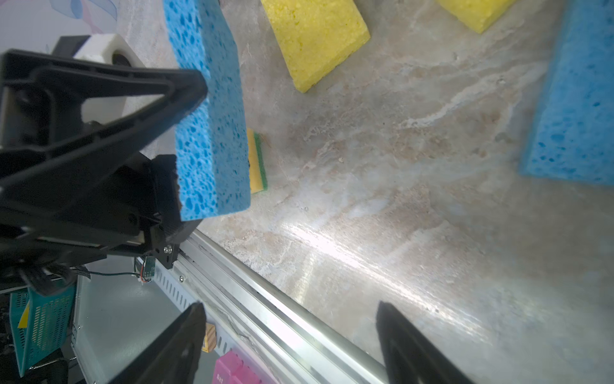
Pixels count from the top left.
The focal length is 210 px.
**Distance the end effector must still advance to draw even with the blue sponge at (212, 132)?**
3.8 centimetres.

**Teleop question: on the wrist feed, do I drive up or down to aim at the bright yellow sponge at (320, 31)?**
Up.

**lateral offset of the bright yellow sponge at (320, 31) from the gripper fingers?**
Right: 2.4 centimetres.

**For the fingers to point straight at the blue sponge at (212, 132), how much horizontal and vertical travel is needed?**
Left: 3.9 centimetres / up: 6.6 centimetres.

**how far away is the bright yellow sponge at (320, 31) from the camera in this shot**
20.3 centimetres.

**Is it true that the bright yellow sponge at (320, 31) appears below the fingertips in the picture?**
No.

